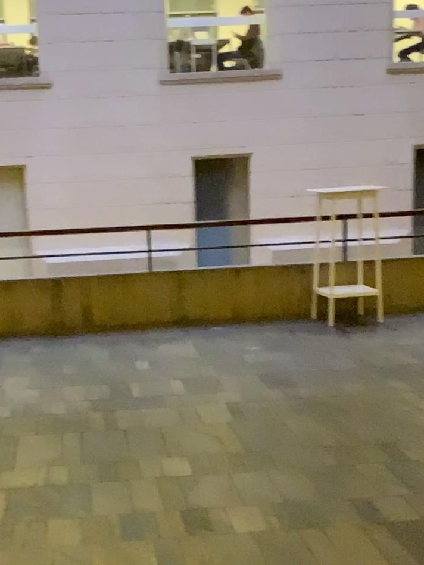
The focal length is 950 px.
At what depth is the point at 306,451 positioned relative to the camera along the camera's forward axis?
15.9 ft

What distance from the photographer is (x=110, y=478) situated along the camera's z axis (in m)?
4.50

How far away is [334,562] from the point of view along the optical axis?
349 centimetres

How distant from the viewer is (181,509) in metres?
4.08
